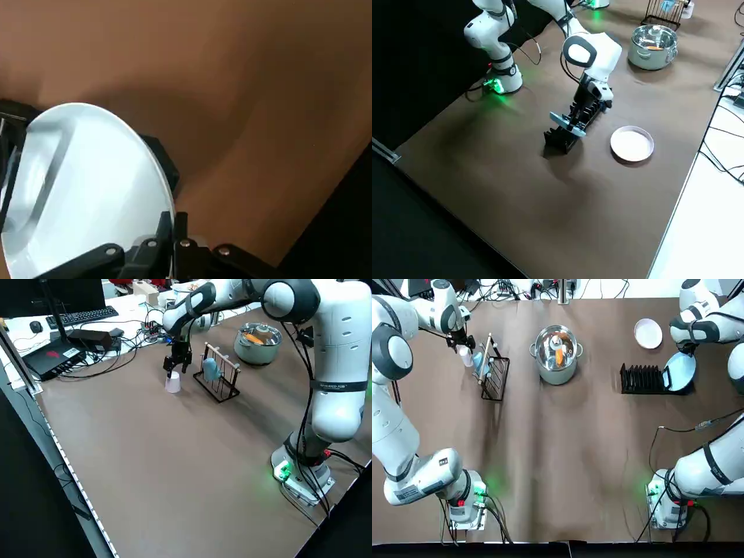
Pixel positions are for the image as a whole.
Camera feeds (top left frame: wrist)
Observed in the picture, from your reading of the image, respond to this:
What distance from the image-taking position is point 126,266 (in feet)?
0.280

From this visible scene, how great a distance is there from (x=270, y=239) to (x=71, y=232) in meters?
0.440

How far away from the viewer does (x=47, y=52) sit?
0.675ft

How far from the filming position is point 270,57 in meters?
0.295

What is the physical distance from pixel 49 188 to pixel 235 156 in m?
0.244

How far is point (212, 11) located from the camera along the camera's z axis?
243mm

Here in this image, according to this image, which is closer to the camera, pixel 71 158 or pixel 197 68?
pixel 71 158

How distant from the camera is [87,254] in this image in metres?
0.100

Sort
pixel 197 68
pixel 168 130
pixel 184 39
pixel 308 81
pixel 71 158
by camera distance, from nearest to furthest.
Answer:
pixel 71 158 → pixel 184 39 → pixel 197 68 → pixel 168 130 → pixel 308 81

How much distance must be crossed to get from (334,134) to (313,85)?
13.2 cm

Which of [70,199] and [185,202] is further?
[185,202]

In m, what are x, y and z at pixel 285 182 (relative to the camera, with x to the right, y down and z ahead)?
(0.184, 0.080, 0.433)

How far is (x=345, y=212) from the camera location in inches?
18.80

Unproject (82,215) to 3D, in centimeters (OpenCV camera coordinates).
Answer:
(-8.5, 6.3, 19.4)

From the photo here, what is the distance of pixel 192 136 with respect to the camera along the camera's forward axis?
1.004 ft

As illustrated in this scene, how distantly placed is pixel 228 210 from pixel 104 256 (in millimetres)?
336

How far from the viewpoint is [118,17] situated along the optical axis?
0.701ft

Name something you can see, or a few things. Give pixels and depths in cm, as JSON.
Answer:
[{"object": "blue plate", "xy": [84, 182], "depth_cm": 19.2}]
